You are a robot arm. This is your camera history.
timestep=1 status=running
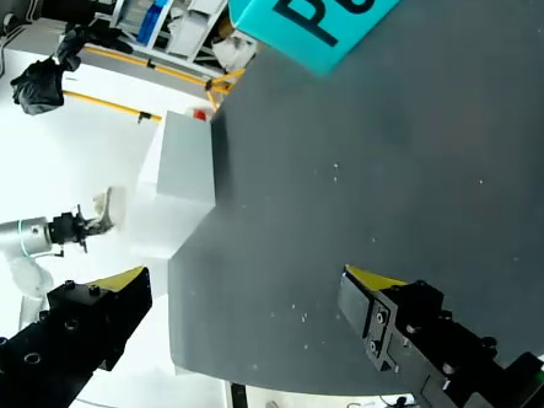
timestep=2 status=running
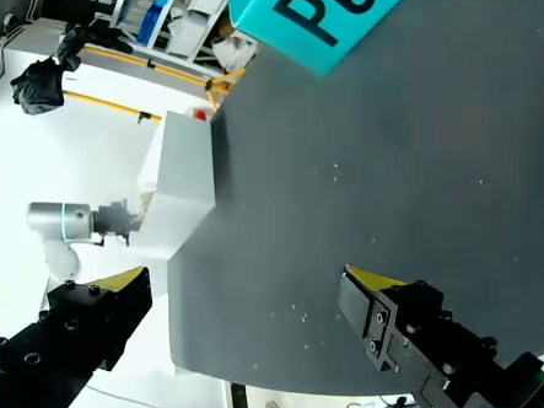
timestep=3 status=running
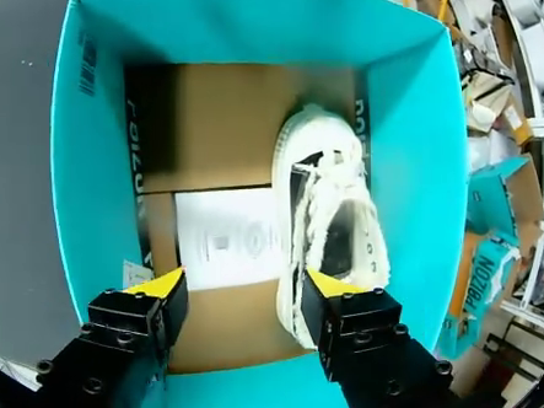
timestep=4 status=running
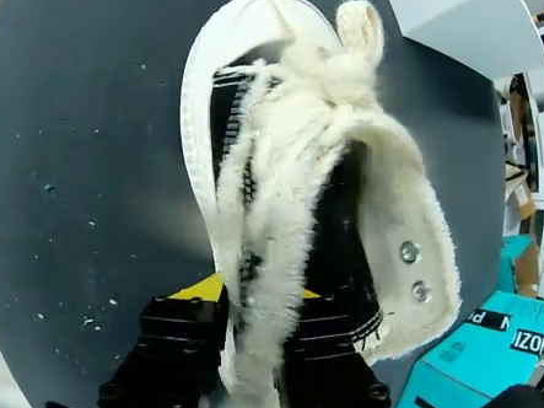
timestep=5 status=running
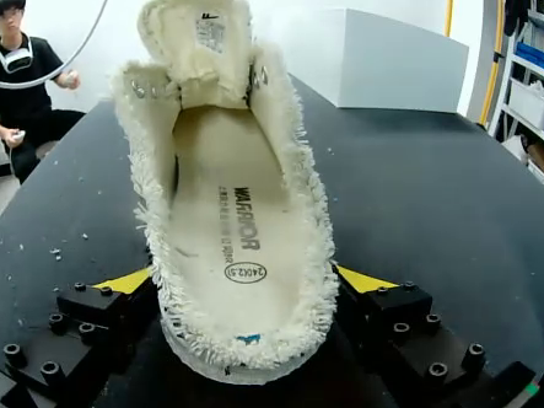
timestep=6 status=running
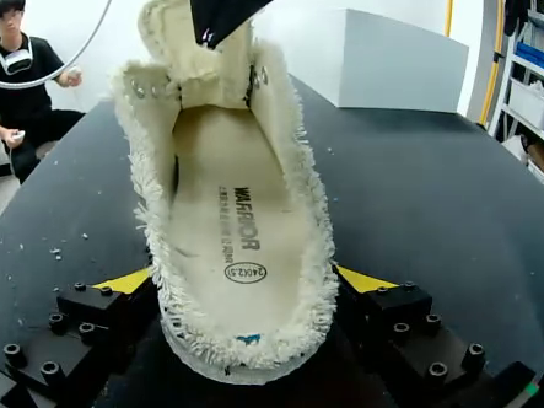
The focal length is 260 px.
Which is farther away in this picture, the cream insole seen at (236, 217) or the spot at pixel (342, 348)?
The cream insole seen at (236, 217).
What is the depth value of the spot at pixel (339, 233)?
0.160 m.
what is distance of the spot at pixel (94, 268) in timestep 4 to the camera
0.121 m.
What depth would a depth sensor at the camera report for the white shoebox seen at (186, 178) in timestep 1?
0.573 m.
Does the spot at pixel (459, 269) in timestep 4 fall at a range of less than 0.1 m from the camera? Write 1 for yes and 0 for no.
0
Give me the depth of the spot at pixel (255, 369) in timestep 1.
0.357 m.
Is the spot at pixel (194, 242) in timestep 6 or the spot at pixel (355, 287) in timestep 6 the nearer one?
The spot at pixel (355, 287) in timestep 6.
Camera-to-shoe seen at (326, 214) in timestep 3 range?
0.215 m.
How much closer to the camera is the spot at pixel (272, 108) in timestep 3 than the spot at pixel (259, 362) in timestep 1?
0.082 m.
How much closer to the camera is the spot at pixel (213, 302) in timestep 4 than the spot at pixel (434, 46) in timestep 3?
0.084 m.
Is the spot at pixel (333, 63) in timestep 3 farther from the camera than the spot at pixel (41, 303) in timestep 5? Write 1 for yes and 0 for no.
1
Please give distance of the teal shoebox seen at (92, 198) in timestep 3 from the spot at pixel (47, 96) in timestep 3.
0.198 m.
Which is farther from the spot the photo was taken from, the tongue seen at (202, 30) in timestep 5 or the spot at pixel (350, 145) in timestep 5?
The spot at pixel (350, 145) in timestep 5.
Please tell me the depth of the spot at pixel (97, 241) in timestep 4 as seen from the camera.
0.121 m.
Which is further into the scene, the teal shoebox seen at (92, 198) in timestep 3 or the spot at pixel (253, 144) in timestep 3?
The spot at pixel (253, 144) in timestep 3.
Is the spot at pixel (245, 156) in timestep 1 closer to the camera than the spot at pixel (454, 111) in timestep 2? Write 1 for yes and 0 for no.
0
